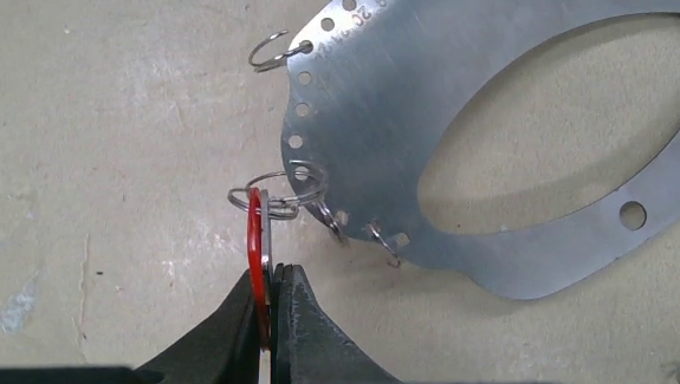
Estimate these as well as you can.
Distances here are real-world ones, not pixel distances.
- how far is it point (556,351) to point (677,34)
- 4.6 in
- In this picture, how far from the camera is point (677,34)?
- 7.1 in
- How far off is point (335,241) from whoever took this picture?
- 7.4 in
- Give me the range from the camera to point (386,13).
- 7.0 in
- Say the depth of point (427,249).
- 7.2 in
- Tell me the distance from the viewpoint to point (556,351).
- 7.2 in
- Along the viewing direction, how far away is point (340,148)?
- 7.0 in
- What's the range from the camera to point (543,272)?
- 7.2 in
